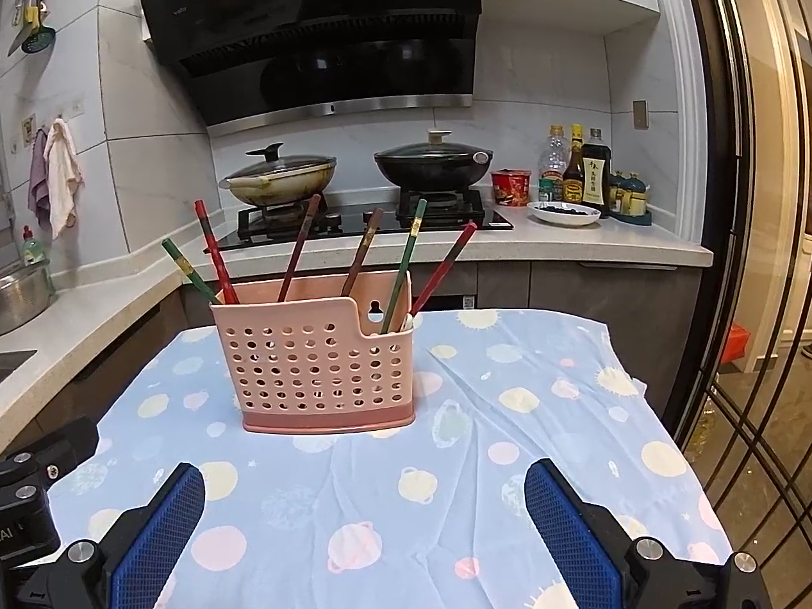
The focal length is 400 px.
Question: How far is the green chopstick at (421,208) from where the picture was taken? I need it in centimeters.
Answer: approximately 36.3cm

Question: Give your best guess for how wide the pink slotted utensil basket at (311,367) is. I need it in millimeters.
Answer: approximately 177mm

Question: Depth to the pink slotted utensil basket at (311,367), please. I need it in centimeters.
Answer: approximately 36.3cm

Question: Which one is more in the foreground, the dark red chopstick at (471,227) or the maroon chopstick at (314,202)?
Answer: the dark red chopstick

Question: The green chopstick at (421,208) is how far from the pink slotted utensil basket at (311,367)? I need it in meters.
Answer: approximately 0.185m

